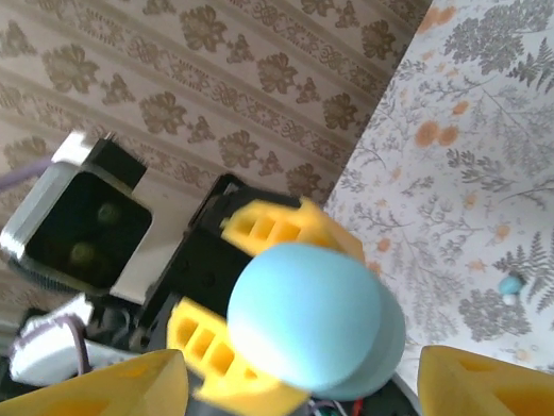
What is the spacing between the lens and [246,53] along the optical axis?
66.2 centimetres

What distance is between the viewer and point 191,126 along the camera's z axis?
2.201 ft

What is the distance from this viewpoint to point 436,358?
81 millimetres

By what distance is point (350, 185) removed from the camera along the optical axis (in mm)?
669

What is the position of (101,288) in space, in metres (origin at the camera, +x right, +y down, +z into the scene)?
(-0.071, 0.033, 0.172)

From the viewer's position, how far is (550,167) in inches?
15.43

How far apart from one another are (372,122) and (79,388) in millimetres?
657

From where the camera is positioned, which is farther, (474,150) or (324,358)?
(474,150)

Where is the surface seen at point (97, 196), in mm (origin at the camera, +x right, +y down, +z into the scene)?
(-69, -5, 164)

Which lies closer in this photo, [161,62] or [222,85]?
[161,62]

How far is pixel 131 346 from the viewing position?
191mm

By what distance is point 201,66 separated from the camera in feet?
2.122

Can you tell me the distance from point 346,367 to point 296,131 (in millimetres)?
650

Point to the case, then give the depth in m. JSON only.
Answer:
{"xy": [311, 315], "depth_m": 0.116}

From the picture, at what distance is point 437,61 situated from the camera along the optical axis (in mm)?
593

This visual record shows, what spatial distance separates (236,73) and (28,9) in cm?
28.8

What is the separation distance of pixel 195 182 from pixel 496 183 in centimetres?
45.9

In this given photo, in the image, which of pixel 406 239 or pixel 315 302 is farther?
pixel 406 239
